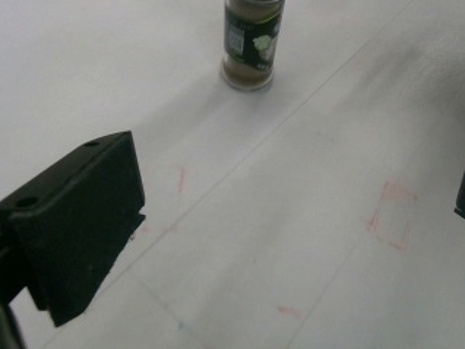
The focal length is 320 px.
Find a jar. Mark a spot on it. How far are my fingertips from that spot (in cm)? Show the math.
Where the fingertips would meet: pixel (294, 160), depth ≈ 10.8 cm
Jar: pixel (253, 48), depth ≈ 20.9 cm
Forward = object depth - fingertip depth = 20.9 - 10.8 = 10.1 cm
Right of the fingertips ≈ -2.3 cm
Down from the fingertips ≈ -7.8 cm
Straight-line distance = sqrt(forward^2 + right^2 + down^2) = sqrt(10.1^2 + (-2.3)^2 + (-7.8)^2) = 13.0 cm
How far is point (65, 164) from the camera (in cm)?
7.0
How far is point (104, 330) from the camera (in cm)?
15.7
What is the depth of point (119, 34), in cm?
25.2
